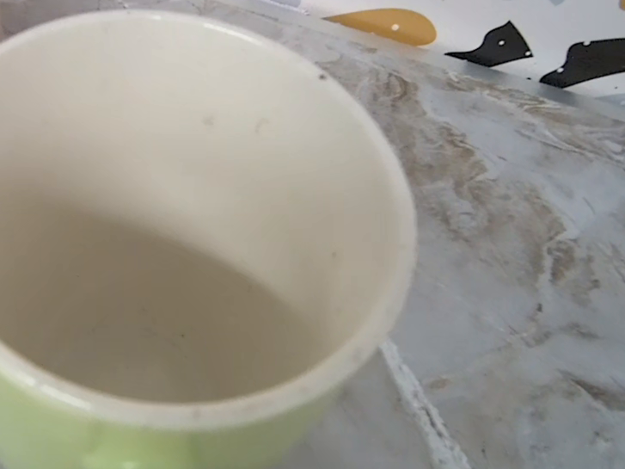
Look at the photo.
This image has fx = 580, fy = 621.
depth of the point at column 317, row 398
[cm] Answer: 7.7 cm
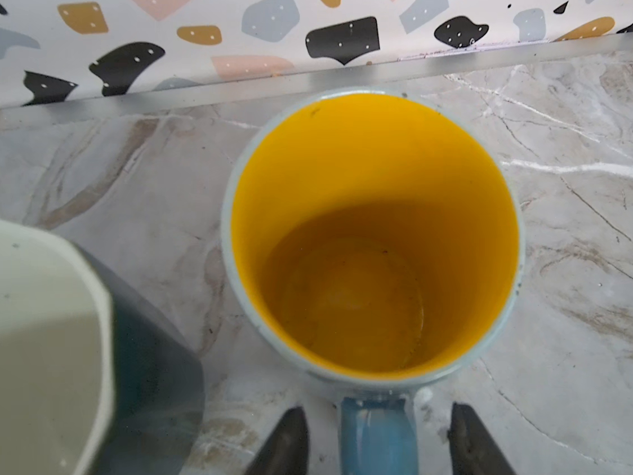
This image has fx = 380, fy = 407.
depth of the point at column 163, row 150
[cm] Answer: 25.2 cm
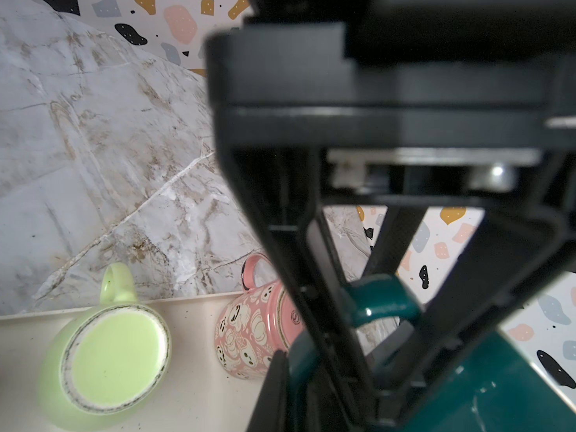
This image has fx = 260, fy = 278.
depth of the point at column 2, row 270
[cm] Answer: 23.2 cm
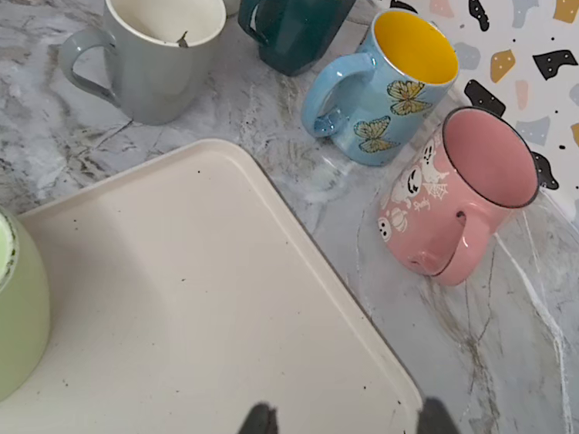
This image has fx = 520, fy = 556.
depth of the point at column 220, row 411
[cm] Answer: 35.2 cm
